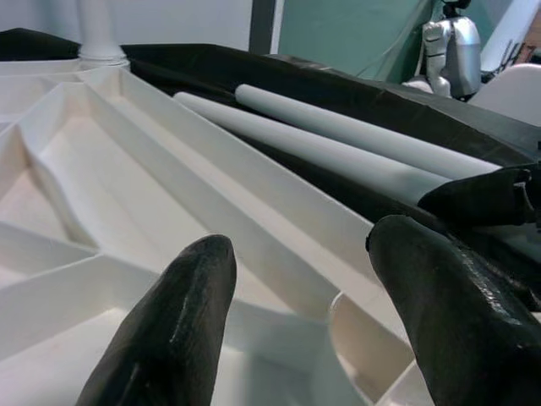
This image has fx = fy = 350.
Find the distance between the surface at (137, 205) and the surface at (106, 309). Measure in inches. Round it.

~3 inches

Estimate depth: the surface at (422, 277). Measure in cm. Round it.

~8 centimetres

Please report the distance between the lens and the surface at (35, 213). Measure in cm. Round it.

~17 centimetres

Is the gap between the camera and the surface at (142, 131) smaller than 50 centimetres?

Yes

